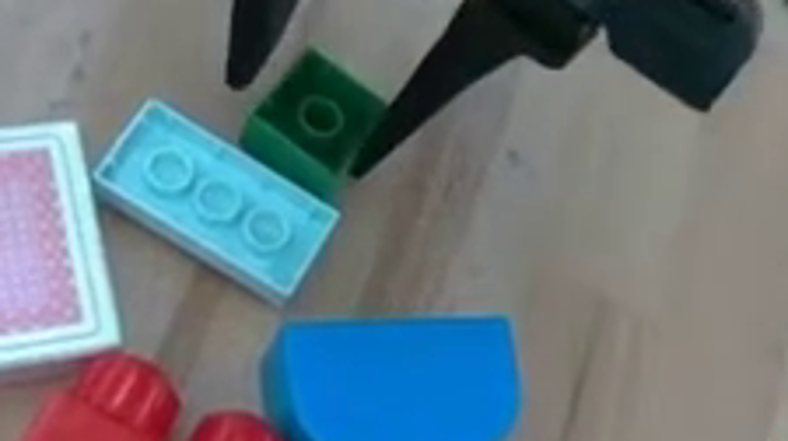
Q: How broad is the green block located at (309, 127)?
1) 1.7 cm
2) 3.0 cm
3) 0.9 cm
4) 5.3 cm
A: 2)
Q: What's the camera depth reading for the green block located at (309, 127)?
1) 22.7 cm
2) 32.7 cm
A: 2)
